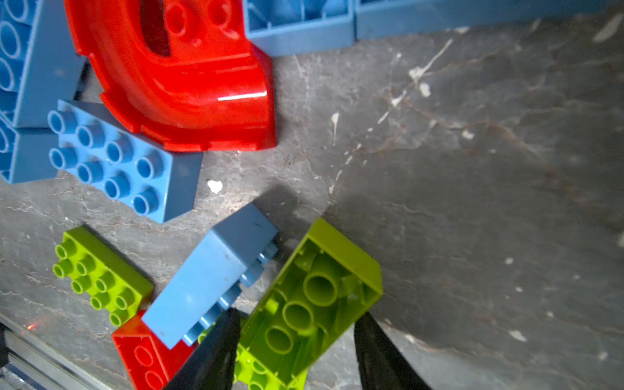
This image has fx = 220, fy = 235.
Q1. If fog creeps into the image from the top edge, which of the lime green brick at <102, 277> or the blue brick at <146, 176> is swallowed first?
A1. the blue brick

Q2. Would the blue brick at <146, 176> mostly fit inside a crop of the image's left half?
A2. yes

